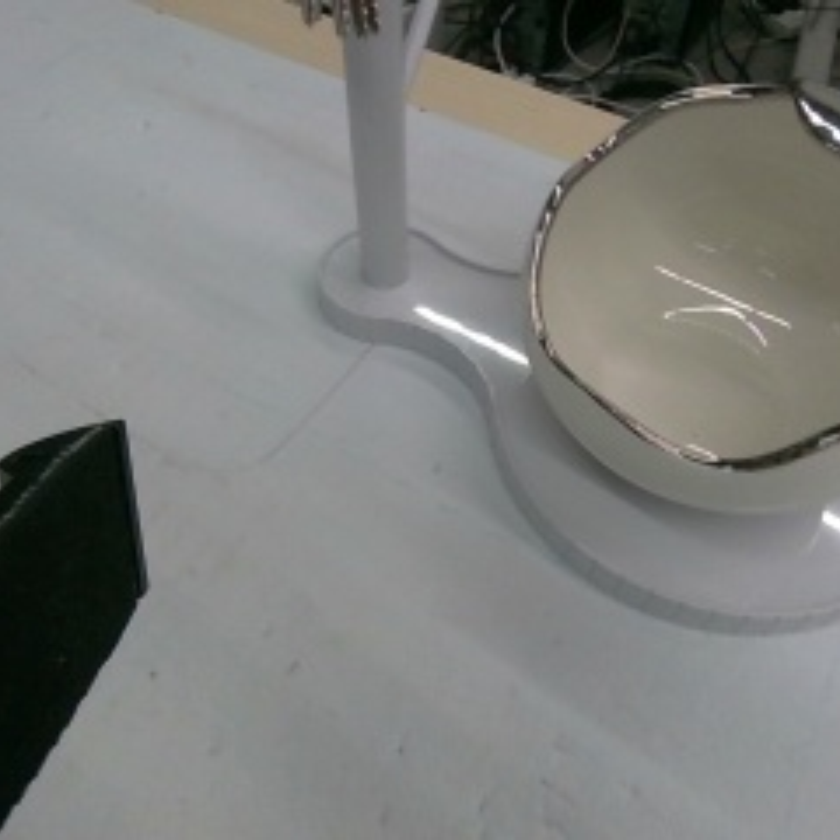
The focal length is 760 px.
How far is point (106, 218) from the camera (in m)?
0.37
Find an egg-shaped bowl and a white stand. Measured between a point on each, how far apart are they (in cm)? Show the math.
Egg-shaped bowl: pixel (764, 253), depth: about 27.2 cm
White stand: pixel (719, 572), depth: about 25.1 cm
Offset in the image plane: about 11.3 cm
Depth offset = 27.2 - 25.1 = 2.1 cm
Total distance = sqrt(offset in the image plane^2 + depth offset^2) = sqrt(11.3^2 + 2.1^2) = 11.5 cm
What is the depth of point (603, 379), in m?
0.28
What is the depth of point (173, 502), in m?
0.28
